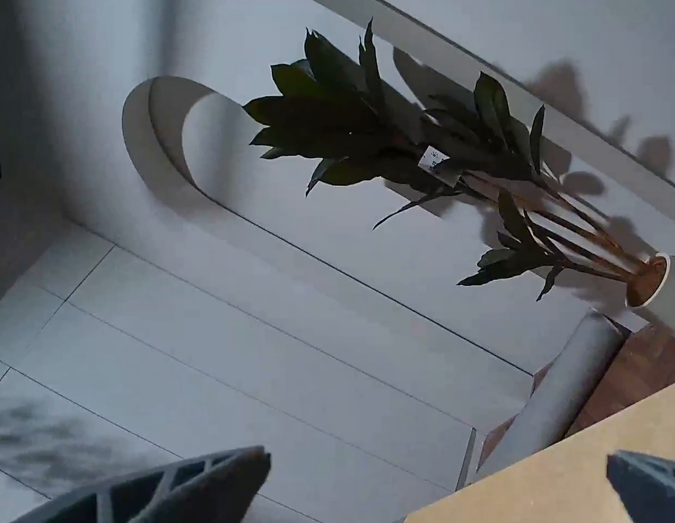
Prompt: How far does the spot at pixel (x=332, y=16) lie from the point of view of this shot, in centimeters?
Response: 159.0cm

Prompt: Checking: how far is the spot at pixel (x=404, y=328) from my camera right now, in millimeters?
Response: 2585mm

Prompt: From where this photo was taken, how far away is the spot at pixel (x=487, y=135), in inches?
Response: 61.1in

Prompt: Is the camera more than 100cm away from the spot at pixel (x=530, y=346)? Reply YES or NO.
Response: YES

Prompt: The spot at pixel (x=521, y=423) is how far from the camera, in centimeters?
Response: 205.5cm

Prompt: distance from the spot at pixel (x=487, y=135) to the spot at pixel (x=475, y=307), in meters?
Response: 1.089m

